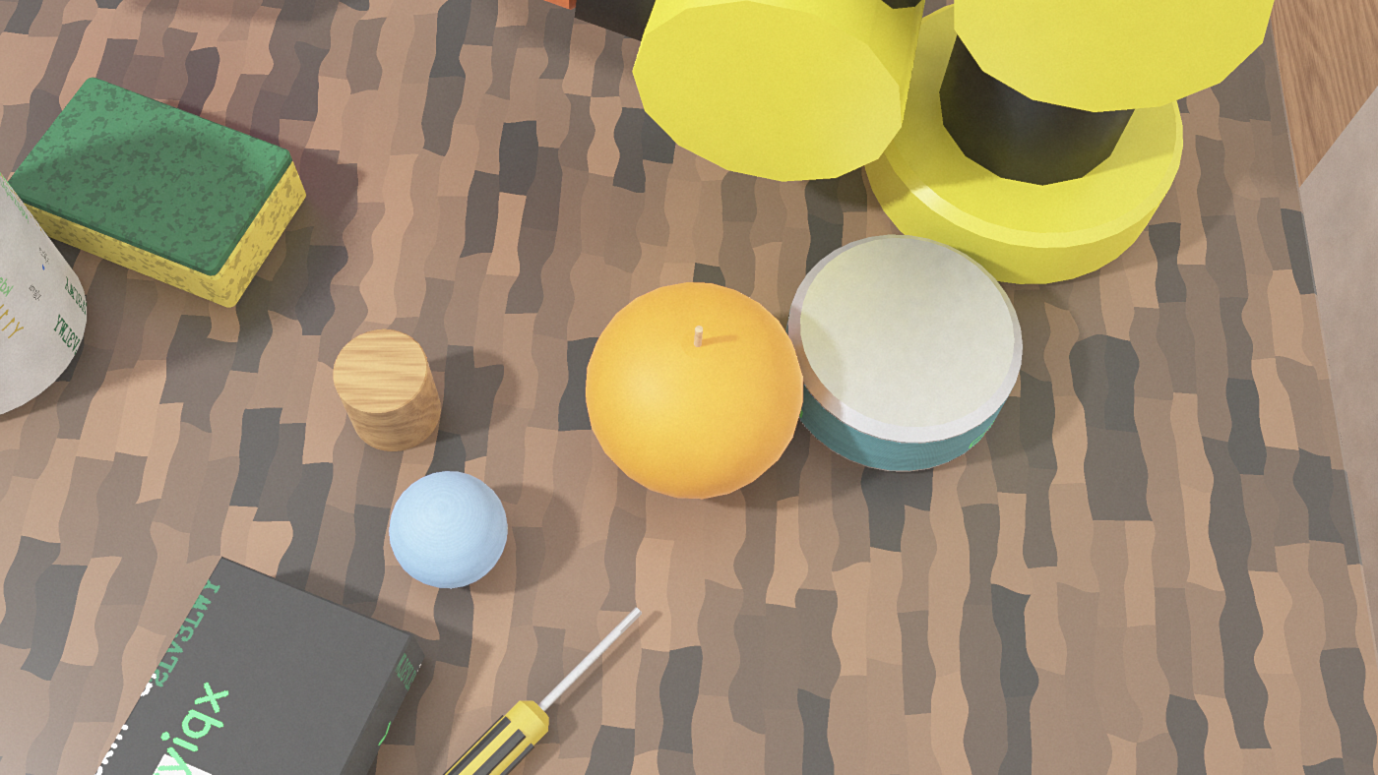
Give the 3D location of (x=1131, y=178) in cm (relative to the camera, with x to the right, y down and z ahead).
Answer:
(16.9, -8.0, 51.7)

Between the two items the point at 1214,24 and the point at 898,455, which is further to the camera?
the point at 898,455

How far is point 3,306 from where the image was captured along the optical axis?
45.4 cm

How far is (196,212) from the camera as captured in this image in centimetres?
50.3

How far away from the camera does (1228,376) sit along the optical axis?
20.51 inches

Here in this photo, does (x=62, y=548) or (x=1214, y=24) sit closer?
(x=1214, y=24)

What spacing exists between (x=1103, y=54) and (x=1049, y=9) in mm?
26

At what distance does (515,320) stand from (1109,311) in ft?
0.763

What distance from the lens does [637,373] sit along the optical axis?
0.442m

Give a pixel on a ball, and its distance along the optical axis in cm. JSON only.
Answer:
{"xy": [448, 529], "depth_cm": 44.4}

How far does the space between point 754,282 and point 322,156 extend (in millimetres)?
184

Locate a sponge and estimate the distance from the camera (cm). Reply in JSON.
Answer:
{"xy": [159, 191], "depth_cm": 50.6}

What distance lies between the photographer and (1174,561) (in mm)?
488

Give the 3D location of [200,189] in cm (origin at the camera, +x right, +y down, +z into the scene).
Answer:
(-18.3, -7.4, 50.7)

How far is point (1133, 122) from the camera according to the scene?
0.529 metres

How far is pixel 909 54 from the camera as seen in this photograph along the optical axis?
0.459 metres

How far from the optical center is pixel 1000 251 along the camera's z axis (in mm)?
513

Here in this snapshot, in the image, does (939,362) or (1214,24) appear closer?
(1214,24)

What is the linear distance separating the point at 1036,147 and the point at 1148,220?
0.069 m
